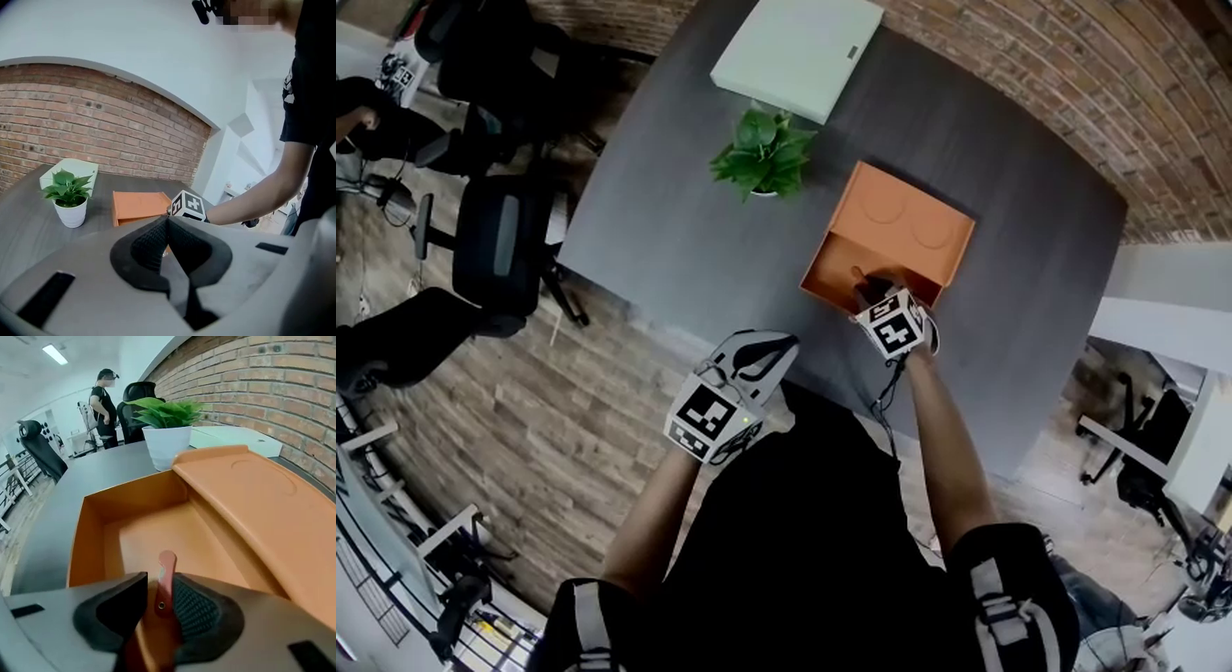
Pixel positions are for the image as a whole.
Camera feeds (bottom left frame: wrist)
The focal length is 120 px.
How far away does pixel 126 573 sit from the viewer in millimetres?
114

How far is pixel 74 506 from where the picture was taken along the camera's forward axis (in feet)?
0.681

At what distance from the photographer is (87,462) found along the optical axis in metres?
0.432

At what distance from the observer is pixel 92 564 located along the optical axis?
0.098 m

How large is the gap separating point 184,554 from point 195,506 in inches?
2.92

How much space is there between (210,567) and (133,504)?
0.124m

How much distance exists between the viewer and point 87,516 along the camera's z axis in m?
0.124

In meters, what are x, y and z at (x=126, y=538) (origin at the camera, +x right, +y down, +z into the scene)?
(-0.053, 0.045, 0.147)

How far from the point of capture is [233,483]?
115 millimetres

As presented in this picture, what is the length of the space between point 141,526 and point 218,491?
0.107 m

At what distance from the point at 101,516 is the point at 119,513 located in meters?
0.027

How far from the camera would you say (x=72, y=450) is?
3204 mm

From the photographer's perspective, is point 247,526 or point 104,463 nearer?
point 247,526

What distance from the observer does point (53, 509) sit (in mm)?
208

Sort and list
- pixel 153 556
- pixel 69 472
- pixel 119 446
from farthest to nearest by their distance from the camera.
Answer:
pixel 119 446 > pixel 69 472 > pixel 153 556

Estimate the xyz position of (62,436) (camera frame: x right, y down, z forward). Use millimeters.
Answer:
(-3335, -2270, 2827)

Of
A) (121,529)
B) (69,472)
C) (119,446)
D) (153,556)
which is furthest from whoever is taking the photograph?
(119,446)

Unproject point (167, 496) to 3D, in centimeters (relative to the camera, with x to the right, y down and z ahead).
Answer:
(-0.2, -1.1, 17.7)

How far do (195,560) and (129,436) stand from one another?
1.202 meters

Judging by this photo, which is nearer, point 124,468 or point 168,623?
point 168,623

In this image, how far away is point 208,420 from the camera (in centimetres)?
72.0

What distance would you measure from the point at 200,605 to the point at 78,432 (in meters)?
4.703

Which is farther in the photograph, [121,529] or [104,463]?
[104,463]
